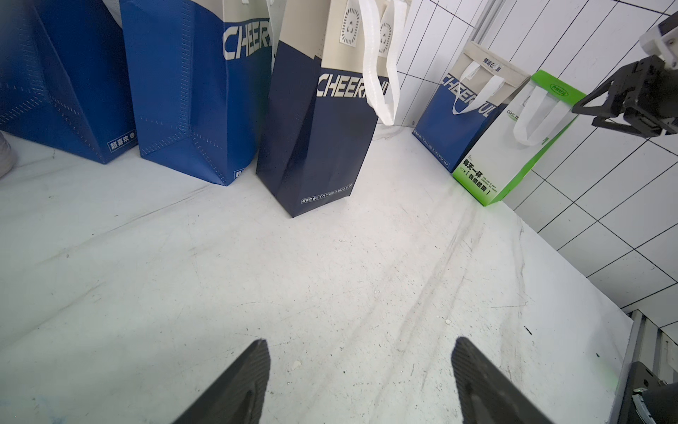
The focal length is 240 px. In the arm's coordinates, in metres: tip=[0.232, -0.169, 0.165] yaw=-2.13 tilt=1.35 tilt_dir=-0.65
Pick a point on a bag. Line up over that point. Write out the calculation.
Bag: pixel (74, 92)
Where the gripper would land: below the picture
Error right in the picture: about -0.265 m
Error up in the picture: about 0.212 m
Picture right, in the arm's axes = (cos(yaw), sin(yaw)) = (cos(-2.13), sin(-2.13)) = (-0.531, -0.848)
Picture up, in the arm's axes = (-sin(yaw), cos(yaw)) = (0.848, -0.531)
Move = error right * picture right + error up * picture up = -0.265 * (-0.531, -0.848) + 0.212 * (0.848, -0.531) = (0.320, 0.112) m
New position = tip + move = (0.232, -0.169) + (0.320, 0.112) = (0.552, -0.057) m
Distance to move = sqrt(0.320^2 + 0.112^2) = 0.339 m
Lined up before moving (within 0.02 m)? 0.339 >= 0.02, so no
